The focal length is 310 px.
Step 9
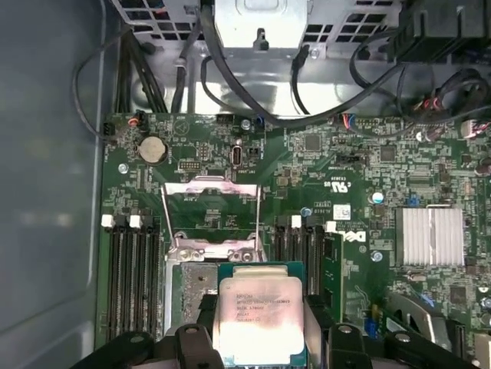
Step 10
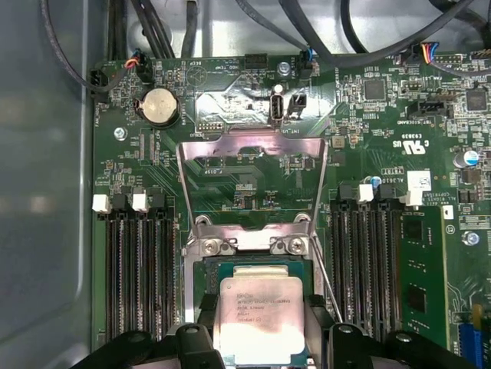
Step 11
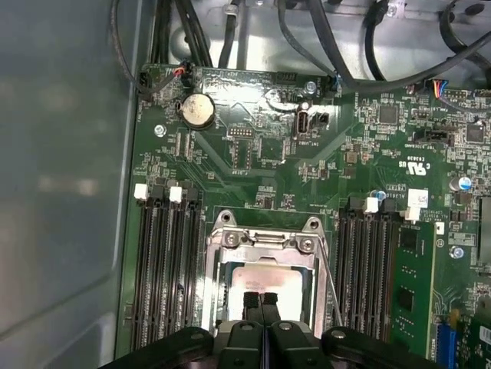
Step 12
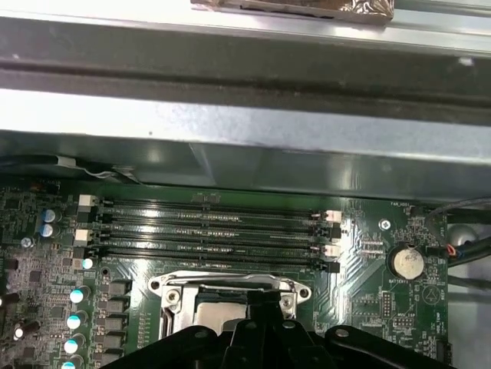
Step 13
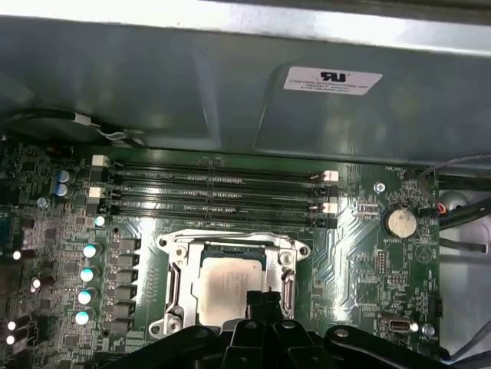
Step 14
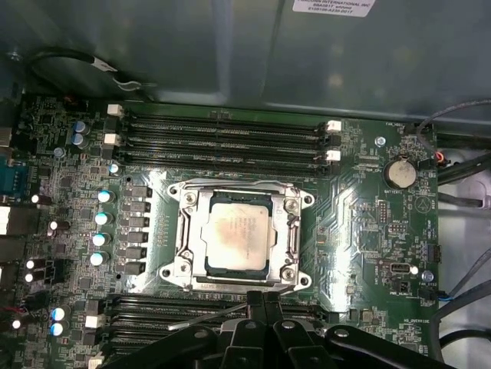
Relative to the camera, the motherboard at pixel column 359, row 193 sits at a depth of 217 millimetres.
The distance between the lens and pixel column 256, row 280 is 200 millimetres.
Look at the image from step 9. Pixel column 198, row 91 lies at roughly 254 millimetres from the camera.
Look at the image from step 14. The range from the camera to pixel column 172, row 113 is 217 millimetres.
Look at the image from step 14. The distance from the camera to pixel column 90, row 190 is 209 millimetres.
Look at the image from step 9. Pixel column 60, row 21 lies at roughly 181 millimetres from the camera.
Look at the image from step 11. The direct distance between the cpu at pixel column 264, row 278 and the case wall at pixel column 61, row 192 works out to 118 millimetres.
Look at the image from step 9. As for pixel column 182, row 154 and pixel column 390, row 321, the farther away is pixel column 182, row 154.
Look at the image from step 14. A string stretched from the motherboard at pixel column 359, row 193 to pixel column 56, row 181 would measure 213 millimetres.
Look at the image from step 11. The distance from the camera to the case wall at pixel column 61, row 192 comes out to 125 millimetres.
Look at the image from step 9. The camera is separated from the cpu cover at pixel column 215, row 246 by 222 millimetres.
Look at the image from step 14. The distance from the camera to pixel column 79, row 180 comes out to 210 millimetres.
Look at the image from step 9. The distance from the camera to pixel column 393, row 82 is 235 millimetres.
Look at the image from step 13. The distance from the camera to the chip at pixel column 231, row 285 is 193 millimetres.
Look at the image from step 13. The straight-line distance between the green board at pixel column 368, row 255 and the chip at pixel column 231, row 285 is 96 millimetres.
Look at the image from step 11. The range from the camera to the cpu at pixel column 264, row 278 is 183 millimetres.
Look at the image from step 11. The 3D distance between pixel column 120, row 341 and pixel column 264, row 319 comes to 112 millimetres.
